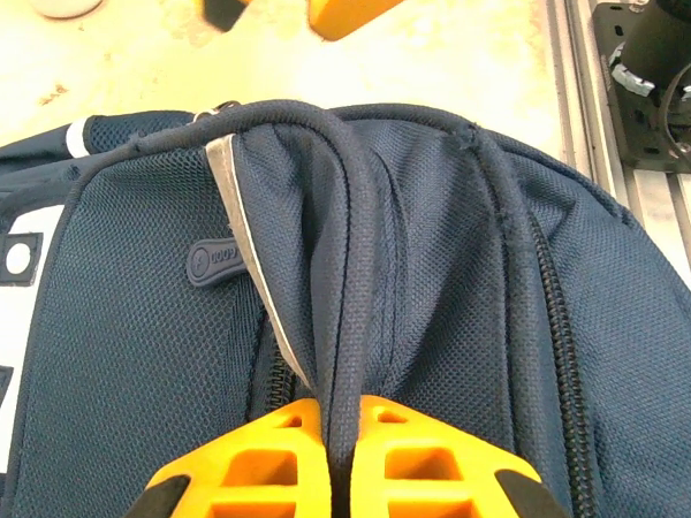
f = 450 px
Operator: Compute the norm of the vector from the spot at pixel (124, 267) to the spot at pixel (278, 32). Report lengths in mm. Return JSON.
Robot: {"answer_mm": 363}
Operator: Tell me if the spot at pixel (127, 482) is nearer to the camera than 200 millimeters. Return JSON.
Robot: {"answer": true}
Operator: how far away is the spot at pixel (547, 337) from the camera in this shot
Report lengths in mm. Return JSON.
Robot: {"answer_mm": 95}
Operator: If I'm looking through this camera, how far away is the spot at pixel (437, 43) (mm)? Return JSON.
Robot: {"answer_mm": 414}
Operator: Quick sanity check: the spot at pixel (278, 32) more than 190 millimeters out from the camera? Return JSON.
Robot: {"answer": true}
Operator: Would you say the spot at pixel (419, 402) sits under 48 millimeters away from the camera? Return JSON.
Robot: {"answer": false}
